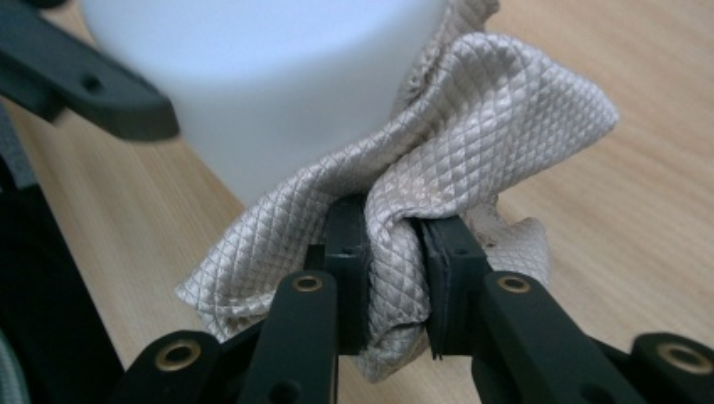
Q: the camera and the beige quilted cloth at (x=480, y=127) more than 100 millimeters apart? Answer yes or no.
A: No
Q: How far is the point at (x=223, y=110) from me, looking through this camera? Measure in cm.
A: About 7.1 centimeters
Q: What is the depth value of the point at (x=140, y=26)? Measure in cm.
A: About 6.9 centimeters
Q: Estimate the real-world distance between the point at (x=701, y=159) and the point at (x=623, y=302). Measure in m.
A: About 0.083 meters
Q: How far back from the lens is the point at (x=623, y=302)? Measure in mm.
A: About 151 millimeters
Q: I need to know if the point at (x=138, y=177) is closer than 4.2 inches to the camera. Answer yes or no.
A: No
